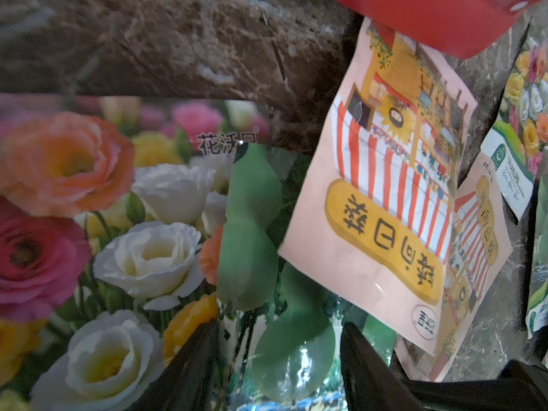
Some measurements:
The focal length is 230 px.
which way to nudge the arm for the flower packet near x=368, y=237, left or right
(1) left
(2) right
2
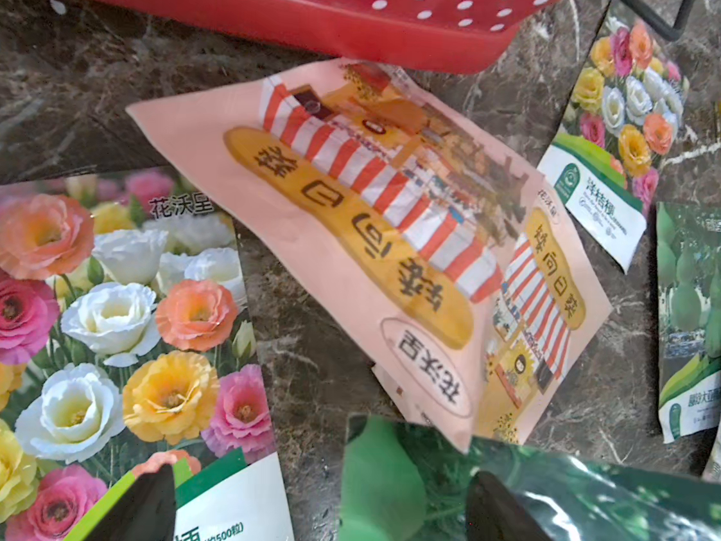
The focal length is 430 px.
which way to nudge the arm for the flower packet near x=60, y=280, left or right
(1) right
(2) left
2
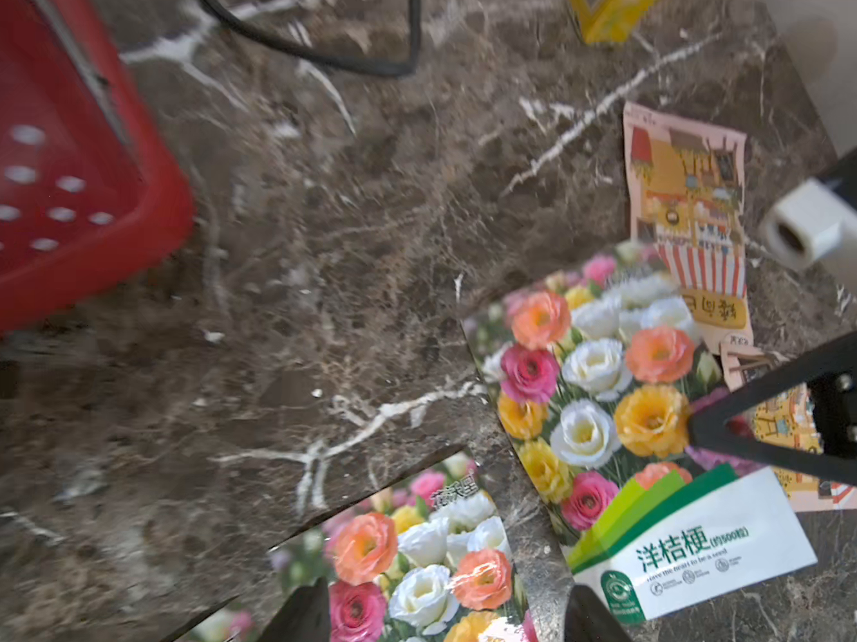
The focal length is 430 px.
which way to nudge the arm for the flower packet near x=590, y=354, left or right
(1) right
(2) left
1
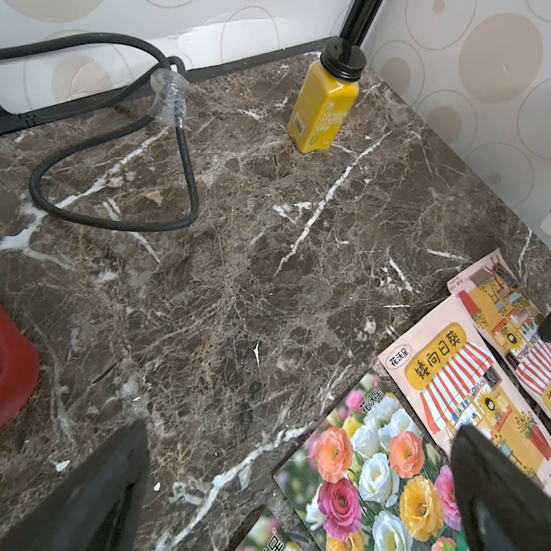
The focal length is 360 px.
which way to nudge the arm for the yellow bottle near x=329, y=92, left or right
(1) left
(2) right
2
